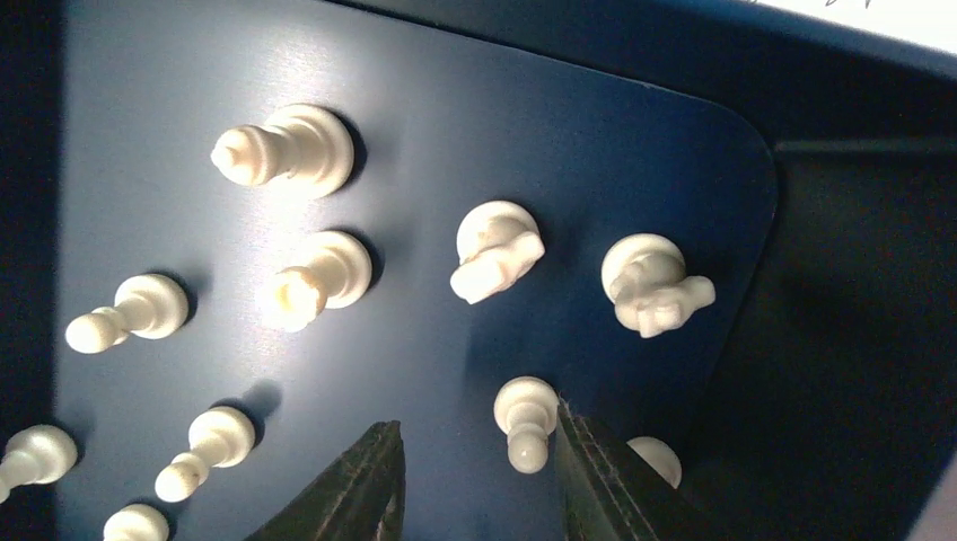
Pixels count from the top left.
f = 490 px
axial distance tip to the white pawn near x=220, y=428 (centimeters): 1.9
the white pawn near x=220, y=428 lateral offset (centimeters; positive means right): -6.7
